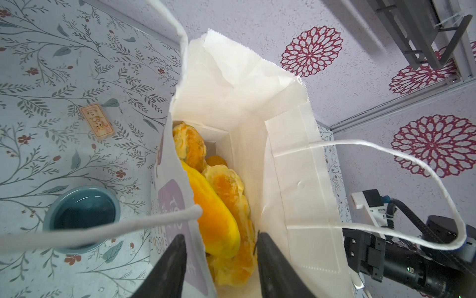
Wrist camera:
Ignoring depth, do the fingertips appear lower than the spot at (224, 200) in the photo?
yes

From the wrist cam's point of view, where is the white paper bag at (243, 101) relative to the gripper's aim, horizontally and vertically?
right by 2.7cm; up by 4.2cm

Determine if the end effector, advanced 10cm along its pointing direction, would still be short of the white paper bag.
yes

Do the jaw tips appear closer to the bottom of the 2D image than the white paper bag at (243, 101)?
yes

